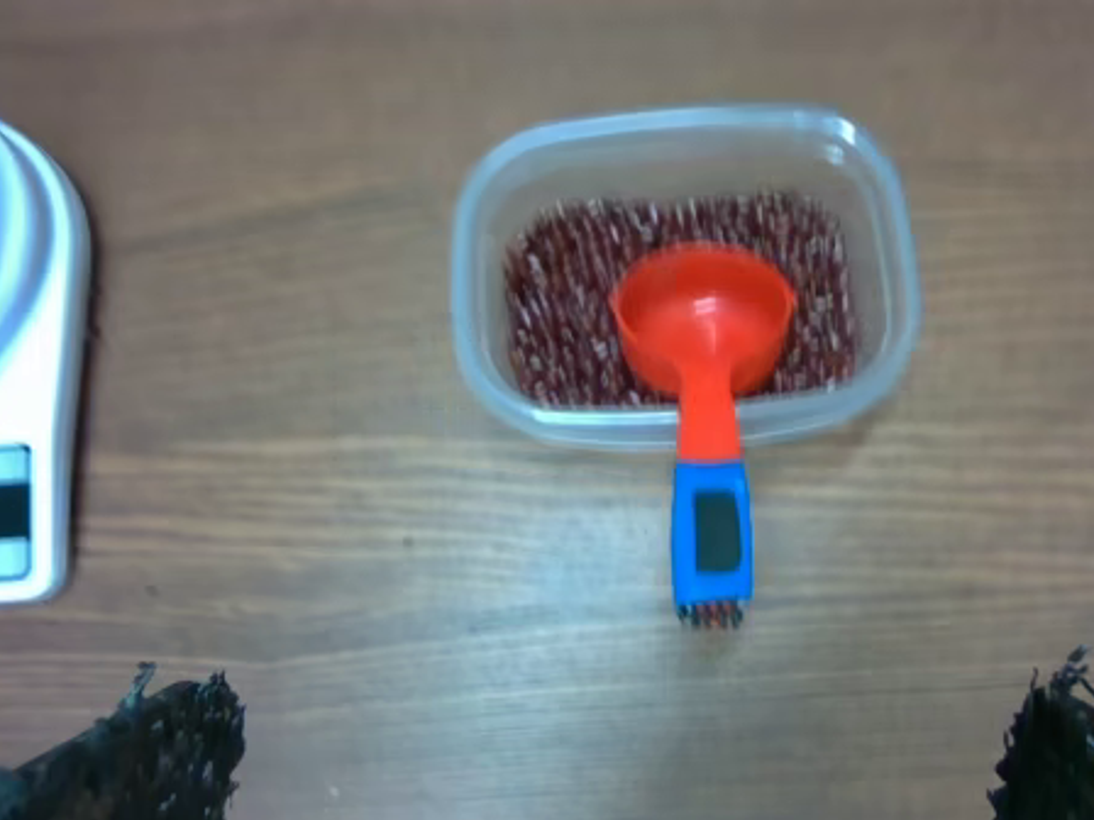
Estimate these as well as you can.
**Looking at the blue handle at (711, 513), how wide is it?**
roughly 2.2 cm

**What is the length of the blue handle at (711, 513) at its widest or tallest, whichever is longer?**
4.8 cm end to end.

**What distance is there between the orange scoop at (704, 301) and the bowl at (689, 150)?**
It's about 5.8 cm.

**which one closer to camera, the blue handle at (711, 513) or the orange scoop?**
The blue handle is nearer the lens.

